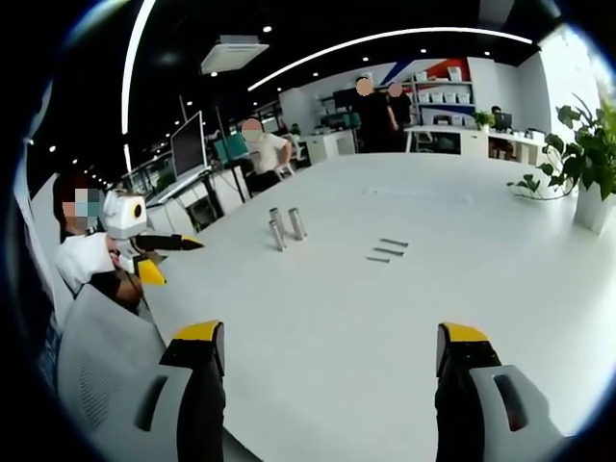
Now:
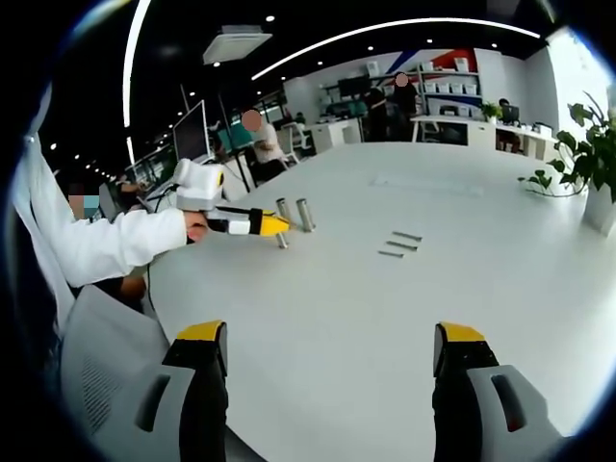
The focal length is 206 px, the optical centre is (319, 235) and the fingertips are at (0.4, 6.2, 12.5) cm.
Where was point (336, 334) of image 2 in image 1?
[326, 335]
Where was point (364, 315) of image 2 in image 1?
[353, 316]
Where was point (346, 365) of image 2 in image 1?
[336, 364]
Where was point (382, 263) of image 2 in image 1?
[372, 269]
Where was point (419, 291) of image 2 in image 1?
[406, 293]
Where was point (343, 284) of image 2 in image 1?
[333, 288]
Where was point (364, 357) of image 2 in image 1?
[354, 357]
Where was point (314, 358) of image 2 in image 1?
[306, 358]
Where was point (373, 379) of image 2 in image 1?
[365, 379]
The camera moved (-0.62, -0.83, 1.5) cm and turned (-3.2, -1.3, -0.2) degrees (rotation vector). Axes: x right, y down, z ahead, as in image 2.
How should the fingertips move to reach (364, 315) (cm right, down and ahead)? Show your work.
Match in image 1: (353, 316)
Lens distortion: small
Corrected for the turn = (353, 316) rotated by (3.2, 1.3, 0.2) degrees = (357, 303)
Parallax in y = 303 - 315 = -12 px
Pixels from centre = 303 - 235 = 68 px
Depth = (focal length × move down - pixels from centre × move ahead) / parallax = (206 × (-0.83) - 68 × 1.5) / (-12) = (-170.98 - 102) / (-12) = -272.98 / (-12) = 22.7 cm
Right of the camera ≈ 5.3 cm
Down from the camera ≈ 9.5 cm
From the fingertips = (right, down, depth) - fingertips = (5.3, 9.5, 22.7) - (0.4, 6.2, 12.5) = (4.9, 3.3, 10.2) cm
Between the fingers? no
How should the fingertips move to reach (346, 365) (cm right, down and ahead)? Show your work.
Match in image 1: (336, 364)
Lens distortion: too large to triangulate
Estimated depth ≈ 17.4 cm
Right of the camera ≈ 2.6 cm
Down from the camera ≈ 12.9 cm
From the fingertips = (right, down, depth) - fingertips = (2.6, 12.9, 17.4) - (0.4, 6.2, 12.5) = (2.2, 6.7, 4.9) cm
Between the fingers? no
